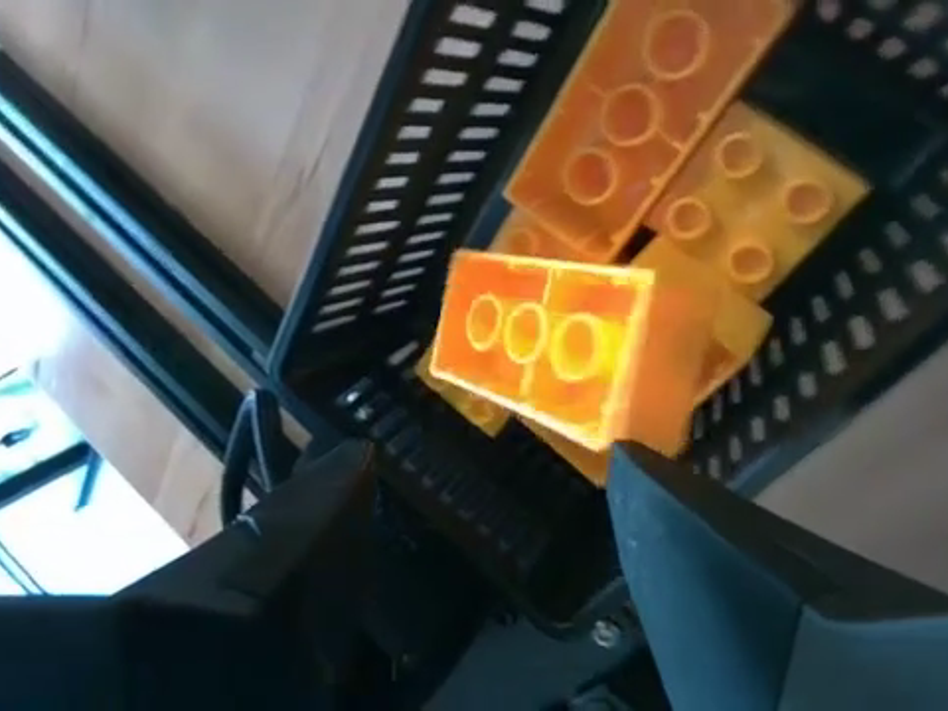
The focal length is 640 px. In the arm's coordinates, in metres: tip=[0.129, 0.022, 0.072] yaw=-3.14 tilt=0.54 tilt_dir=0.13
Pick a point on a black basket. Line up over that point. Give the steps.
Black basket: pixel (921, 85)
Spot straight below the gripper: (561, 409)
Gap right in the picture ≈ 0.050 m
Gap up in the picture ≈ 0.061 m
Picture right, in the arm's axes = (cos(yaw), sin(yaw)) = (cos(-3.14), sin(-3.14)) = (-1.000, -0.002)
Picture up, in the arm's axes = (-sin(yaw), cos(yaw)) = (0.002, -1.000)
Move = gap right × picture right + gap up × picture up = 0.050 × (-1.000, -0.002) + 0.061 × (0.002, -1.000) = (-0.050, -0.061) m
New position = tip + move = (0.129, 0.022) + (-0.050, -0.061) = (0.079, -0.039) m
Length of the move = √((-0.050)² + (-0.061)²) = 0.079 m
Already lined up (within 0.02 m)? 0.079 ≥ 0.02, so no
